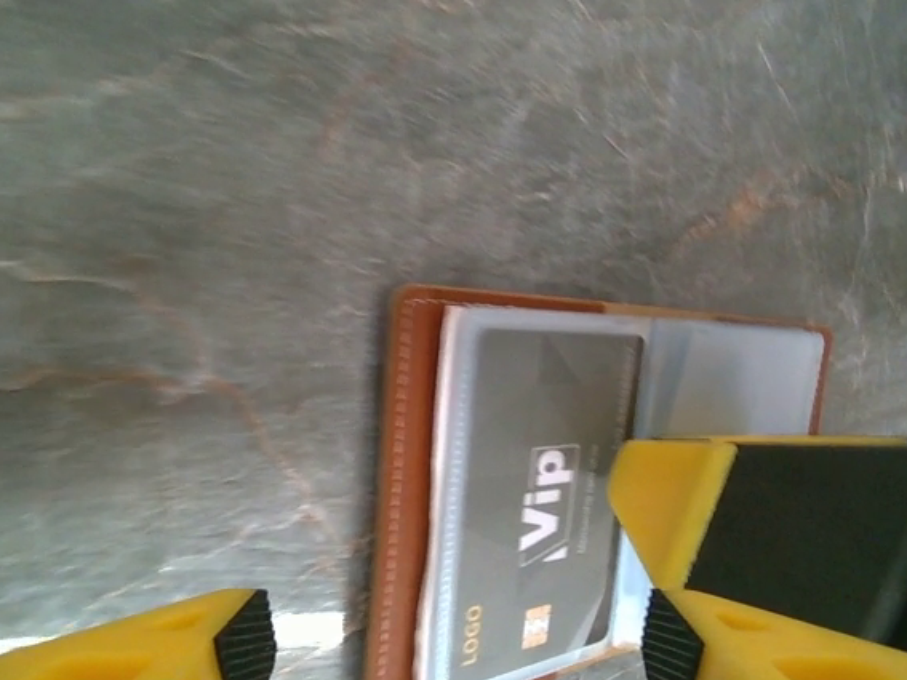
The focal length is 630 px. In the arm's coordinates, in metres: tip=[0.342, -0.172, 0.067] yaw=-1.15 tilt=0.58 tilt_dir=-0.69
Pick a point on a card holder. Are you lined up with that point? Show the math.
Card holder: at (397, 530)
Spot straight below the gripper: (335, 498)
Error right in the picture: about 0.013 m
Error up in the picture: about -0.008 m
Picture right, in the arm's axes = (cos(yaw), sin(yaw)) = (cos(-1.15), sin(-1.15)) = (0.408, -0.913)
Picture up, in the arm's axes = (-sin(yaw), cos(yaw)) = (0.913, 0.408)
Move = error right * picture right + error up * picture up = 0.013 * (0.408, -0.913) + (-0.008) * (0.913, 0.408) = (-0.002, -0.015) m
New position = tip + move = (0.342, -0.172) + (-0.002, -0.015) = (0.340, -0.187) m
Length of the move = sqrt((-0.002)^2 + (-0.015)^2) = 0.015 m
Lined up (within 0.02 m)? 0.015 < 0.02, so yes
